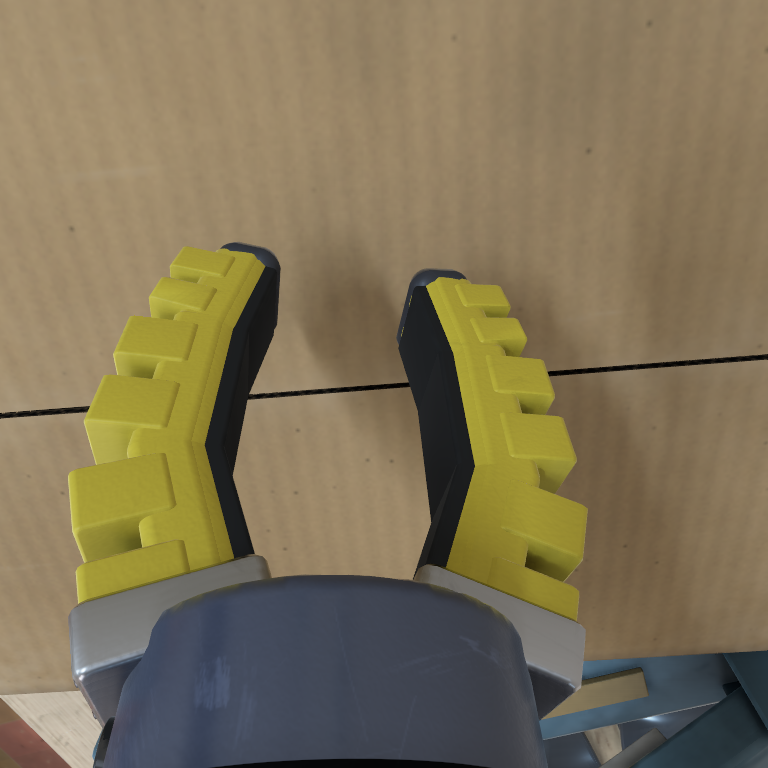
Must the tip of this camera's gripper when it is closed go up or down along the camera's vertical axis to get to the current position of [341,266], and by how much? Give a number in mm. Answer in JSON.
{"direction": "up", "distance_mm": 24}

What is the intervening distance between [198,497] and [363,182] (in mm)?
103

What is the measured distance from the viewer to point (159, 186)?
0.156 metres

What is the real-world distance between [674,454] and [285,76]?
0.162m

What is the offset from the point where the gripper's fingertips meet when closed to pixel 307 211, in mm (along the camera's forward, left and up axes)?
(37, 12, 37)

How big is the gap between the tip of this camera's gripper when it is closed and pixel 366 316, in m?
0.051

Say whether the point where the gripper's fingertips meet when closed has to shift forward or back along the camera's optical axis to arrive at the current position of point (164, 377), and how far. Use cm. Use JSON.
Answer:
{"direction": "back", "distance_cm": 2.9}

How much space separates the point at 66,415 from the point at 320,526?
0.295 ft

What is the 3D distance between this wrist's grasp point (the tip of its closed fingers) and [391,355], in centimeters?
5.7

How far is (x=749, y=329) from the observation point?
174 millimetres

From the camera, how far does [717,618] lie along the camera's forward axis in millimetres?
229

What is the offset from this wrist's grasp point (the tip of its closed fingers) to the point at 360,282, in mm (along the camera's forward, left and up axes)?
(45, -2, 20)

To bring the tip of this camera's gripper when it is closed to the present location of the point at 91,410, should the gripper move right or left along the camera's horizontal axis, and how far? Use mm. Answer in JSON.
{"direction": "left", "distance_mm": 33}

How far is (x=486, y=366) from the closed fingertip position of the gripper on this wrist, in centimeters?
3.1

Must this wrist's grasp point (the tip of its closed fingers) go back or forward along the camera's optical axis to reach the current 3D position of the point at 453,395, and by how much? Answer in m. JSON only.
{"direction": "back", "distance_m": 0.018}

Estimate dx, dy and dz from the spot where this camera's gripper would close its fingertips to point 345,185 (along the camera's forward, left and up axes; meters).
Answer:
(0.033, 0.001, 0.043)

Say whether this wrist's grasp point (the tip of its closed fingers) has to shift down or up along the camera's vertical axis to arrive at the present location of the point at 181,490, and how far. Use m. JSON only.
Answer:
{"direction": "down", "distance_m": 0.023}

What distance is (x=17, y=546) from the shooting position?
0.698ft

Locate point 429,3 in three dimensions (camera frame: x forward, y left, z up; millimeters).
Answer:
(137, -10, 88)

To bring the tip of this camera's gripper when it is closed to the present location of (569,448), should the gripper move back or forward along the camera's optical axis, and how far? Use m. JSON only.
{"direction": "back", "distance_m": 0.025}
